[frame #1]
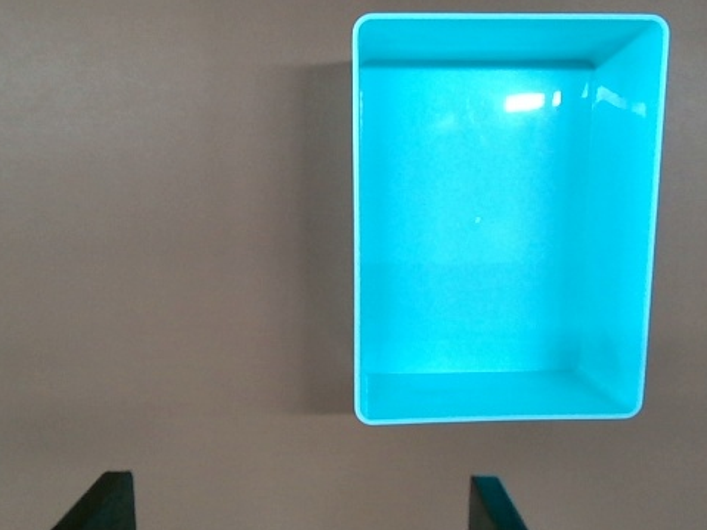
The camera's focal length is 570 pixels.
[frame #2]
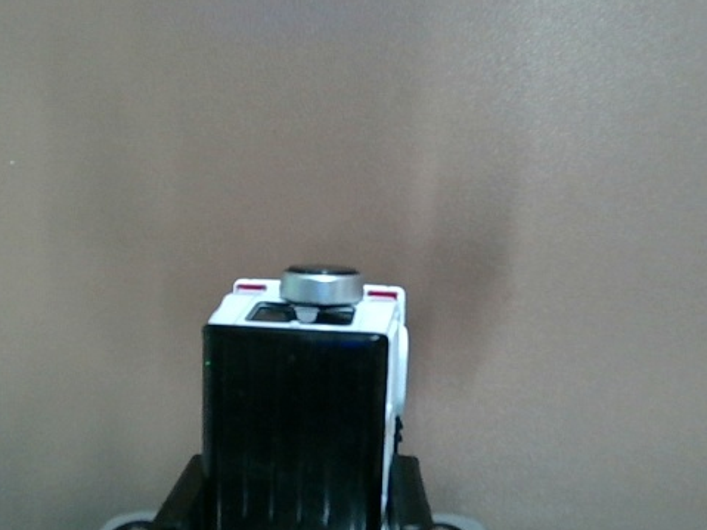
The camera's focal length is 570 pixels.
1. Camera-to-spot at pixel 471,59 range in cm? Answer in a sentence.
The spot at pixel 471,59 has a depth from the camera of 16 cm.
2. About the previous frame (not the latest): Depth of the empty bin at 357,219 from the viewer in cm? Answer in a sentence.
Seen from the camera, the empty bin at 357,219 lies at a depth of 47 cm.
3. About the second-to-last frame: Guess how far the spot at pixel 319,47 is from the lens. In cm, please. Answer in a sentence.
The spot at pixel 319,47 lies at roughly 52 cm from the camera.
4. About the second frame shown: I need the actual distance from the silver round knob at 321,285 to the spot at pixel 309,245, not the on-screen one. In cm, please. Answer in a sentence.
Measured point to point, the silver round knob at 321,285 and the spot at pixel 309,245 are 4 cm apart.
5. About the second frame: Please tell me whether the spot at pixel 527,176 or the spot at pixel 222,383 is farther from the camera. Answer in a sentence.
Seen from the camera, of the spot at pixel 527,176 and the spot at pixel 222,383 the further one is the spot at pixel 527,176.
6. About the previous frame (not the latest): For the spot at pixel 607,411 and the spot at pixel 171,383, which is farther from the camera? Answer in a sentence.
From the camera's viewpoint, the farther of the spot at pixel 607,411 and the spot at pixel 171,383 is the spot at pixel 171,383.
